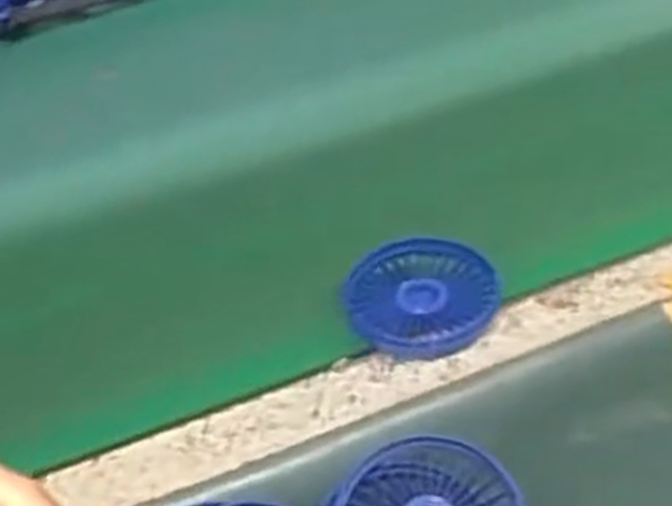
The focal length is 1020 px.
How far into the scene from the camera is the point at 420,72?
0.735m

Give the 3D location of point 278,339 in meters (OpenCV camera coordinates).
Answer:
(-0.038, 0.057, 0.675)

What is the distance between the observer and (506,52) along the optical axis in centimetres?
75.2

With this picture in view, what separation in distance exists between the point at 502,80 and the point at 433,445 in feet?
1.073

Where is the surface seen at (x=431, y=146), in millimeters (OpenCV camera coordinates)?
(66, -74, 703)

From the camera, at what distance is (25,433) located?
63.9 centimetres

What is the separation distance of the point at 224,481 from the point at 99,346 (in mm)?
186

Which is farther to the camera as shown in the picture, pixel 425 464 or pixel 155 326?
pixel 155 326

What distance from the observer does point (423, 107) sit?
71.5 cm

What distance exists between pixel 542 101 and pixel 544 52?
0.049 meters

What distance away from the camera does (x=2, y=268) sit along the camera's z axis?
64.1cm

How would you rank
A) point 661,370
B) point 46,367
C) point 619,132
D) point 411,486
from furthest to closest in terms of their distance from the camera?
point 619,132
point 46,367
point 661,370
point 411,486

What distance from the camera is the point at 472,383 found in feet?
1.790

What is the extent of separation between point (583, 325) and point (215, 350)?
0.241 metres

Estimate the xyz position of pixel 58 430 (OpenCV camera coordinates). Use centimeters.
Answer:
(-17.6, 11.3, 64.7)

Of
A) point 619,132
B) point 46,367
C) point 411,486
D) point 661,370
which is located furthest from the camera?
point 619,132

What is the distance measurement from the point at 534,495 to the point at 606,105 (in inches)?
12.85

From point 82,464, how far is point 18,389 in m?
0.129

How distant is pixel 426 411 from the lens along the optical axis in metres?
0.529

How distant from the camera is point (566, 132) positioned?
0.716 metres

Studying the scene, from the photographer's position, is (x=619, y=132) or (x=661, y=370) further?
(x=619, y=132)

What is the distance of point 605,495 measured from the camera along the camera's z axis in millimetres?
508

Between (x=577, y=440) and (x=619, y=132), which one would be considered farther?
(x=619, y=132)
